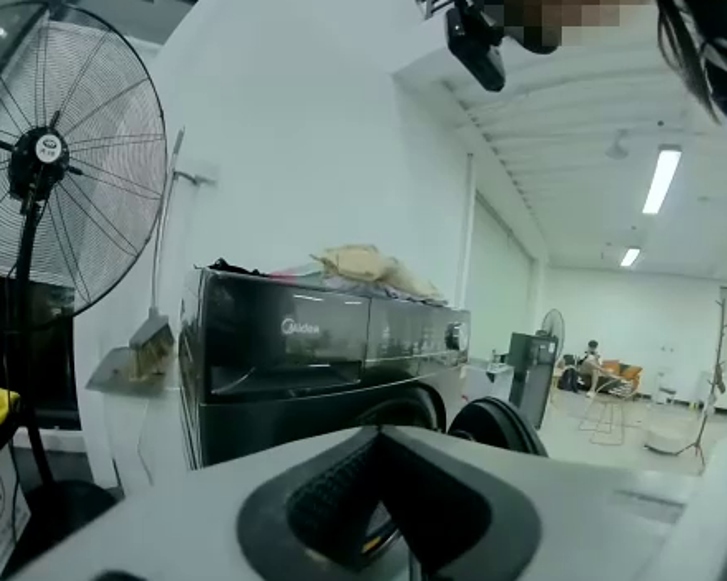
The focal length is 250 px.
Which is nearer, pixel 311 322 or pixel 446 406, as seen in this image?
pixel 311 322

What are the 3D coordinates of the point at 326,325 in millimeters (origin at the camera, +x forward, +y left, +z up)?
(301, 46, -43)

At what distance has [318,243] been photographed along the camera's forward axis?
1.17 meters

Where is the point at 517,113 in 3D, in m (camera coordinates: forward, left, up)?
(1.680, -1.285, 1.532)

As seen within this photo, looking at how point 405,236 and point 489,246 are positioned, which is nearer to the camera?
point 405,236

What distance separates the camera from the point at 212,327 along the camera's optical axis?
219mm

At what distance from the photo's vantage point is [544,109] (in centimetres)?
153.7

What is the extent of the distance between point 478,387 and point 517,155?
237.0 cm

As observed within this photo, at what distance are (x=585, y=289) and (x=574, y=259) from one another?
68.7 centimetres

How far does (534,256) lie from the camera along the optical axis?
4.49 meters

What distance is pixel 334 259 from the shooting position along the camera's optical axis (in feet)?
1.54

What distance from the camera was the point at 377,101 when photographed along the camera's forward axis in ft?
4.38

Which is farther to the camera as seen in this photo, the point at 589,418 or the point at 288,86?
the point at 589,418

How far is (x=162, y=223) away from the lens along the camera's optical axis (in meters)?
0.71

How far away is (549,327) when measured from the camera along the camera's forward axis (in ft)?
9.53

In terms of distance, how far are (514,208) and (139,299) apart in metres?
3.90

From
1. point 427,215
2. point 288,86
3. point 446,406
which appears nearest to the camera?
point 446,406

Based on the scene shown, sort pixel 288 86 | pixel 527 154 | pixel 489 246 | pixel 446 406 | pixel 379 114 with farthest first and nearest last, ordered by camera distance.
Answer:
pixel 489 246
pixel 527 154
pixel 379 114
pixel 288 86
pixel 446 406

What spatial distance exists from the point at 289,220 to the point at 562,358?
574.8 cm

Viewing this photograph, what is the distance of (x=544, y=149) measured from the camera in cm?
198.4

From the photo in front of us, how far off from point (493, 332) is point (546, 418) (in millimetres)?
1341

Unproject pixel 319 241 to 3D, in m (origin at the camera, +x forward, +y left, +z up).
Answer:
(1.171, 0.207, 0.233)

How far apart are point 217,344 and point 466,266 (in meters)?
2.16
